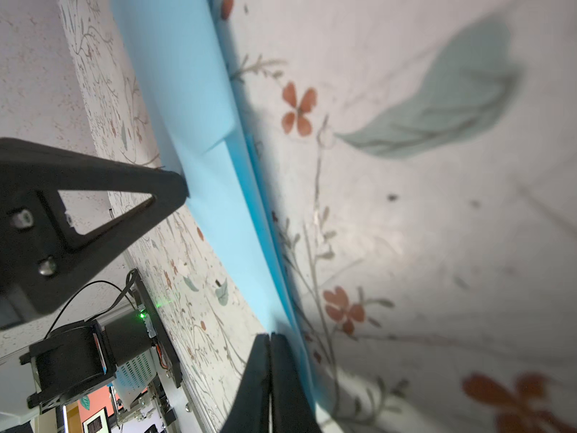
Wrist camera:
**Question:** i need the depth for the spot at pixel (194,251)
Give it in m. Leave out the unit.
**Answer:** 0.150

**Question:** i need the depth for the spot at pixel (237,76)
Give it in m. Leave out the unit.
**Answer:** 0.072

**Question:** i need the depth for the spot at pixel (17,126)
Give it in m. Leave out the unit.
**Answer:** 0.393

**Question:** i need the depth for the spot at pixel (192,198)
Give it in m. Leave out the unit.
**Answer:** 0.124

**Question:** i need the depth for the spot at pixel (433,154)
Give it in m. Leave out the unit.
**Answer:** 0.041

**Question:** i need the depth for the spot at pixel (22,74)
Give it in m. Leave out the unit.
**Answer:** 0.373

